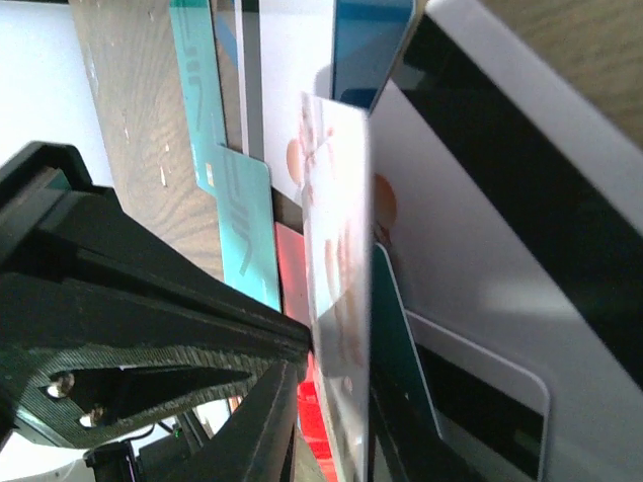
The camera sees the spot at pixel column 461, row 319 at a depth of 71 millimetres.
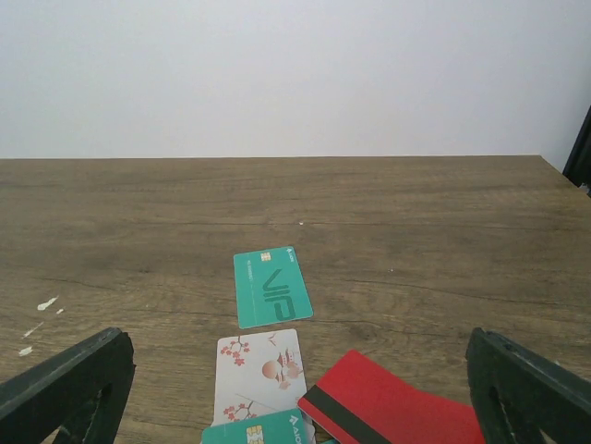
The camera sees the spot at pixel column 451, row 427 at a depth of 188 millimetres.
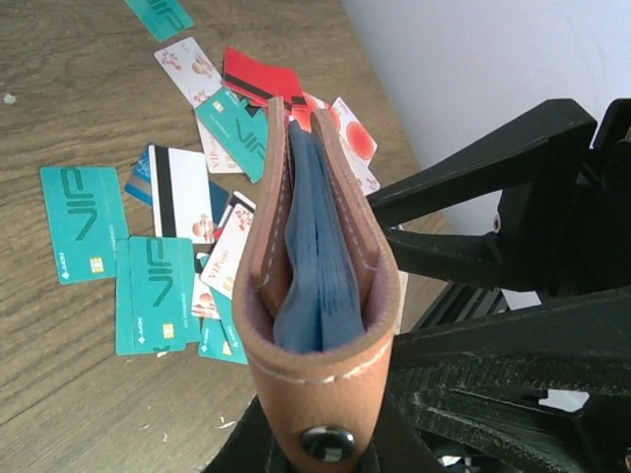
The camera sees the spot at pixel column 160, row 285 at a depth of 361 millimetres.
